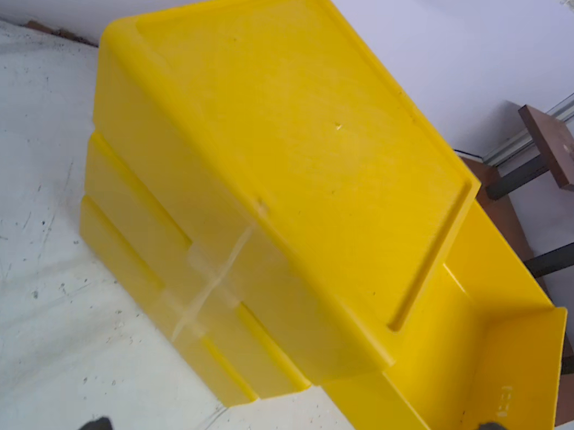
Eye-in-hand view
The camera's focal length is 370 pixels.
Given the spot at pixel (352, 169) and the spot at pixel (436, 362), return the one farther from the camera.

The spot at pixel (436, 362)

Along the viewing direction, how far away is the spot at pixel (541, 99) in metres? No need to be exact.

~0.69 metres

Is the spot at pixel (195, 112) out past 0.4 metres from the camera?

No

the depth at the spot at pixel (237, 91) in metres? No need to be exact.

~0.20 metres

